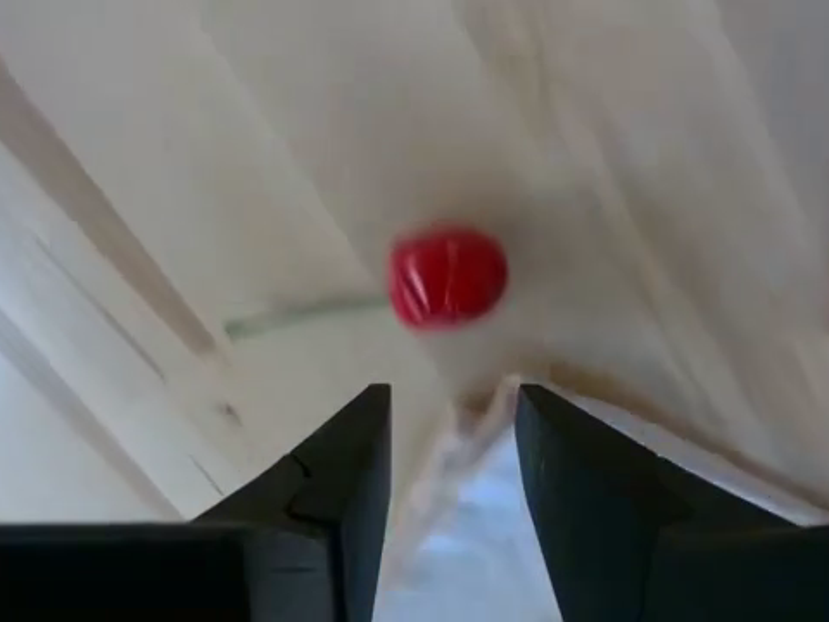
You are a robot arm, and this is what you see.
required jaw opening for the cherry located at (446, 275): 2.7 centimetres
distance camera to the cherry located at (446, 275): 12.4 centimetres
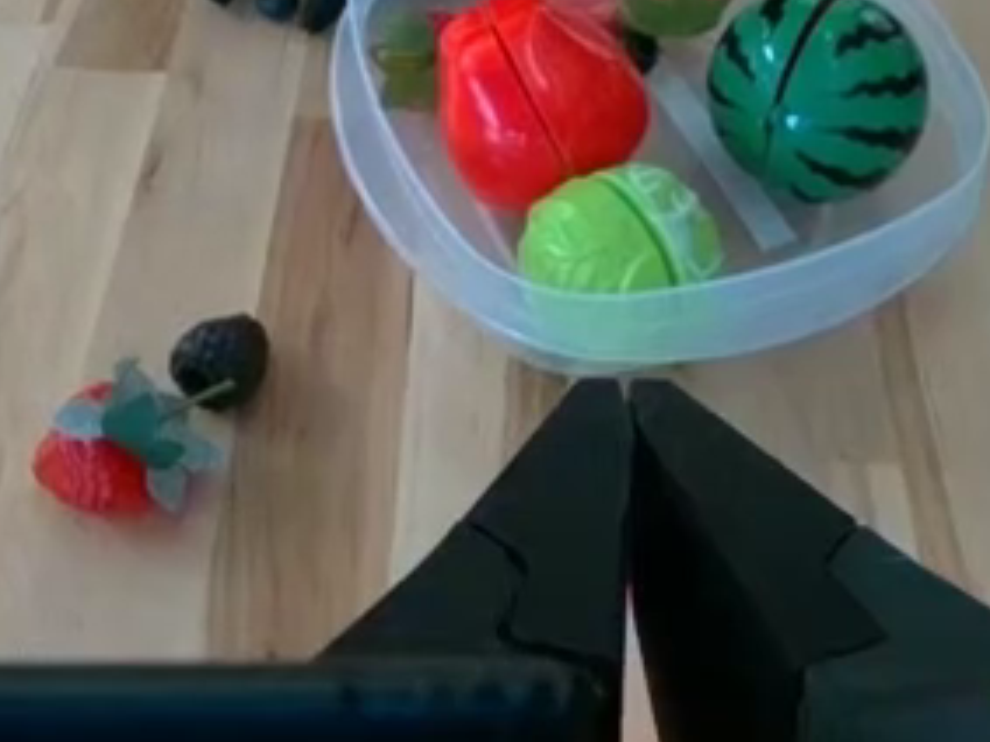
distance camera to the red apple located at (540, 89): 30.5 centimetres
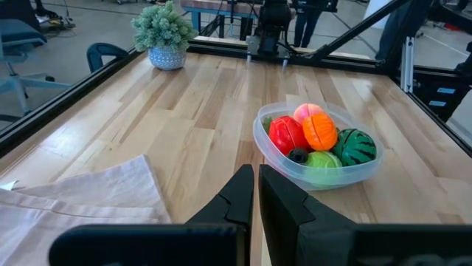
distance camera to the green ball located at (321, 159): 30.5 centimetres
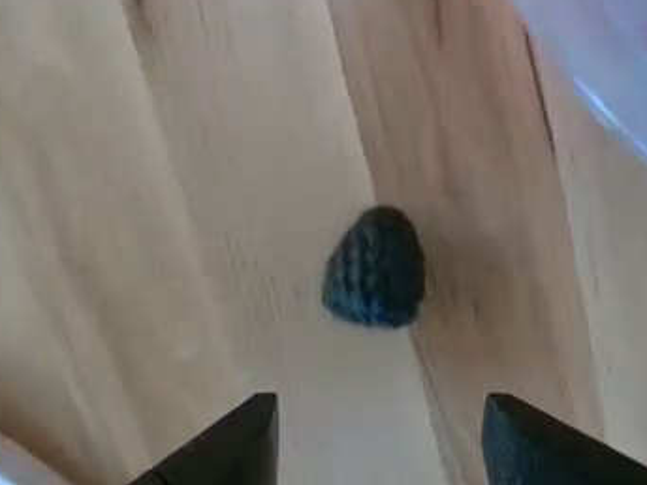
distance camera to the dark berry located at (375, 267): 13.4 centimetres
